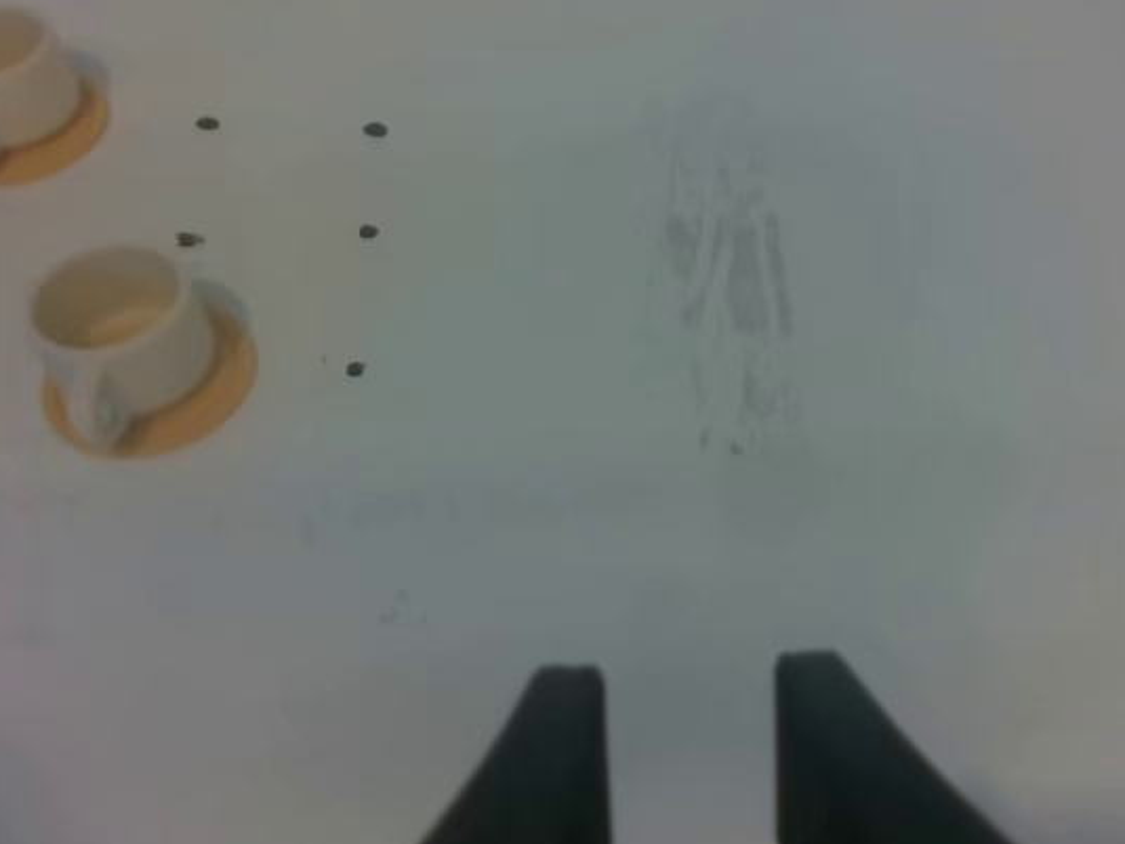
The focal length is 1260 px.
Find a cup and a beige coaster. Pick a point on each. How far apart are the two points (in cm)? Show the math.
Cup: pixel (120, 329), depth ≈ 45.9 cm
Beige coaster: pixel (181, 424), depth ≈ 44.4 cm
Gap in the image plane ≈ 4.3 cm
Depth gap = 45.9 - 44.4 = 1.5 cm
Distance = sqrt(gap in the image plane^2 + depth gap^2) = sqrt(4.3^2 + 1.5^2) = 4.6 cm
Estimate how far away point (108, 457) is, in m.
0.441
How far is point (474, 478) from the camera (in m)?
0.432
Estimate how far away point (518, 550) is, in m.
0.413
